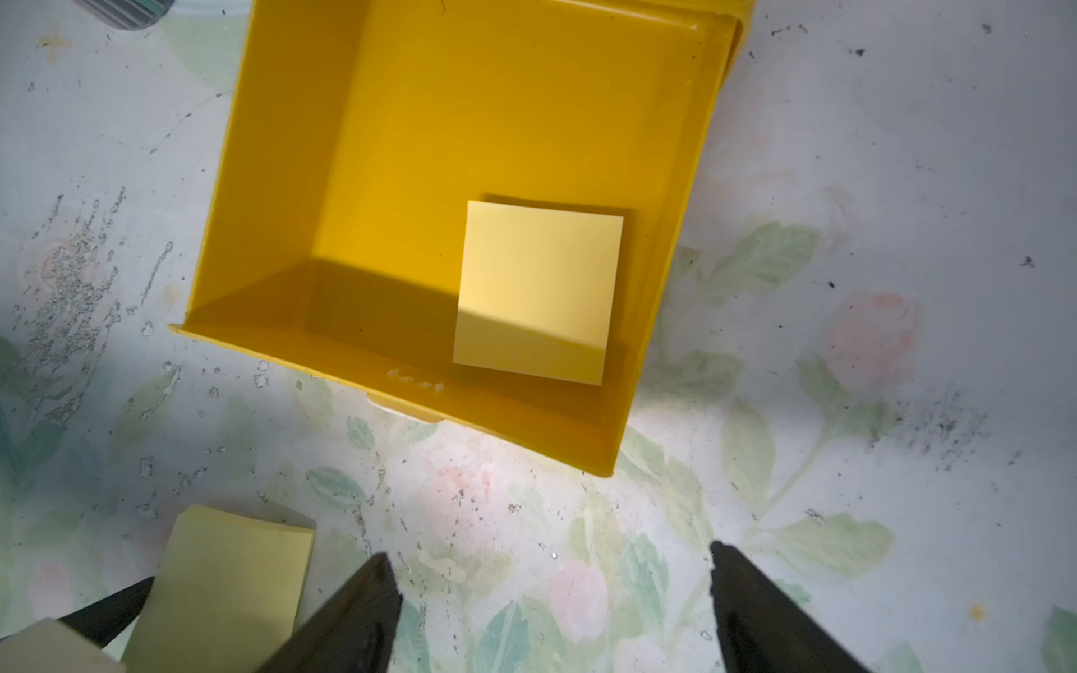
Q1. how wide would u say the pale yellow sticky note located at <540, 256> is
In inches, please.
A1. 3.0

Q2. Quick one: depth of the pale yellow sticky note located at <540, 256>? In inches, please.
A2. 7.4

